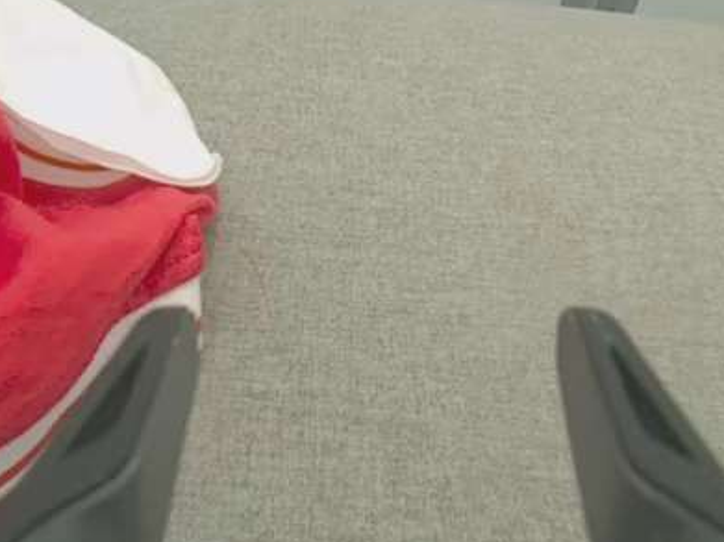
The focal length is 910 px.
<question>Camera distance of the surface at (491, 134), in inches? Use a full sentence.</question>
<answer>From where the picture was taken, the surface at (491, 134) is about 12.6 in away.</answer>
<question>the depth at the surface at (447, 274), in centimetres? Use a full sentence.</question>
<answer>From the viewpoint of this photo, the surface at (447, 274) is 25.6 cm away.</answer>
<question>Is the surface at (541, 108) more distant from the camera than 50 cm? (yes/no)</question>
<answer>No</answer>
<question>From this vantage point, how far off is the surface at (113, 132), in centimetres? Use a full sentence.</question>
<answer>The surface at (113, 132) is at a depth of 24.0 cm.</answer>
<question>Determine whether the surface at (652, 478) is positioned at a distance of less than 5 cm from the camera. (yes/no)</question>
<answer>No</answer>
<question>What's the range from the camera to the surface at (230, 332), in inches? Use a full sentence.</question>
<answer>The depth of the surface at (230, 332) is 9.1 in.</answer>
